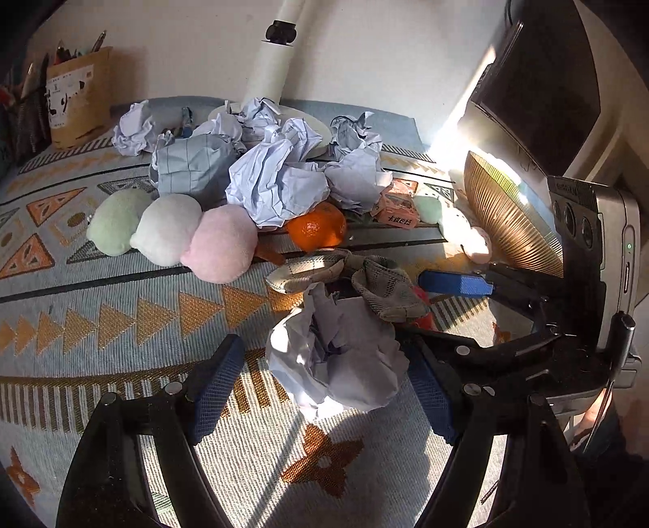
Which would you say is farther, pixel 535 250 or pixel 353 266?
pixel 535 250

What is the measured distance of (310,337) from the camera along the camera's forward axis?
0.092 metres

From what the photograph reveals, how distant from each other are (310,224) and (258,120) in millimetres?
141

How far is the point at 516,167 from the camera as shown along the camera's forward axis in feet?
2.299

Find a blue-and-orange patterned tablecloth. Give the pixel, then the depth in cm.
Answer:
[122,317], 10.4 cm

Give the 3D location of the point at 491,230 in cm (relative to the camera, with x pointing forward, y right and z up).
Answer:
(26.2, 21.6, 5.1)

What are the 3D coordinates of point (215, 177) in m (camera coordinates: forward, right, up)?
(0.143, -0.069, 0.061)

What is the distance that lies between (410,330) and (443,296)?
98 mm

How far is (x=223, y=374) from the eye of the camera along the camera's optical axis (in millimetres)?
89

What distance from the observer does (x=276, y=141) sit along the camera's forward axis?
120 millimetres

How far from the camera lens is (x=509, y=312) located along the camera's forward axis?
0.221 m

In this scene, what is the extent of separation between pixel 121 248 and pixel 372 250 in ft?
0.593

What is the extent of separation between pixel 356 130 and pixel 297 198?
0.585 feet

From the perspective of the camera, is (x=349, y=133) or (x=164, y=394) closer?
(x=164, y=394)

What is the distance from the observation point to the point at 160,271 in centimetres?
12.9

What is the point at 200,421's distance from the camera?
6.5 centimetres

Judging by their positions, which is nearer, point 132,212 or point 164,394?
point 164,394

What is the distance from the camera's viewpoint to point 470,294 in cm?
16.6
